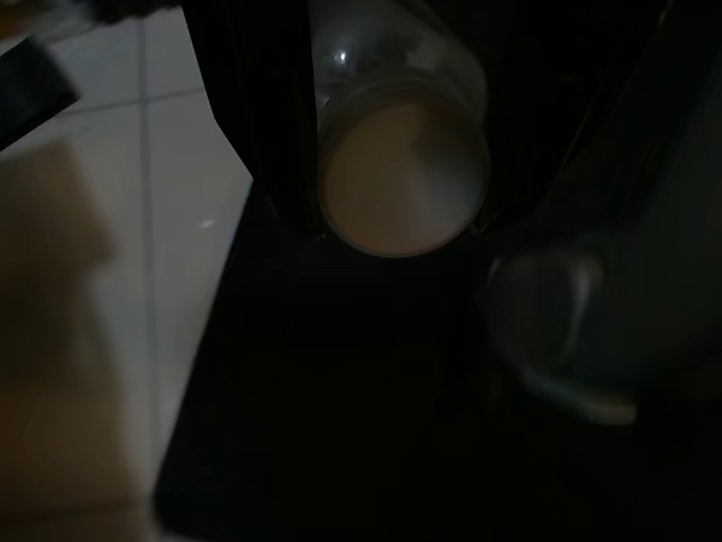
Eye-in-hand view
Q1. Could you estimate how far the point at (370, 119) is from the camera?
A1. Roughly 0.081m

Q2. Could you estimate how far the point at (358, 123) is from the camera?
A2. Roughly 0.081m

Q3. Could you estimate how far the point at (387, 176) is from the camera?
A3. Roughly 0.086m

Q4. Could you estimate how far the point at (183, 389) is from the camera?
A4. Roughly 0.558m

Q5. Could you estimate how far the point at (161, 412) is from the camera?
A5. Roughly 0.553m

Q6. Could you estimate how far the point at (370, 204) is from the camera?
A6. Roughly 0.090m

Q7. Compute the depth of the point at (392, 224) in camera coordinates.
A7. Roughly 0.093m

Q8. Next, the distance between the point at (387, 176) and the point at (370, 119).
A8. Roughly 0.010m

